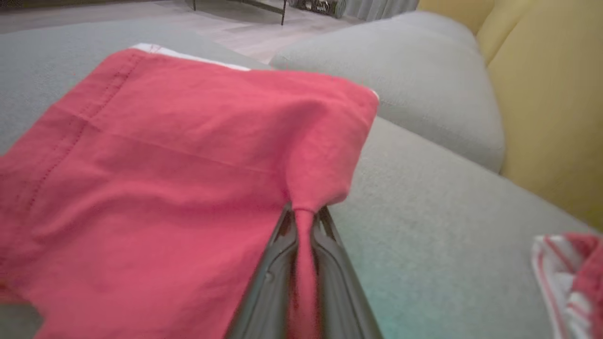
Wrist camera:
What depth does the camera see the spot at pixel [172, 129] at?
approx. 10.5 cm

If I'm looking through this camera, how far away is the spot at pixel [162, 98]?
approx. 11.6 cm

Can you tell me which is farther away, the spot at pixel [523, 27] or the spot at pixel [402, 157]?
the spot at pixel [523, 27]

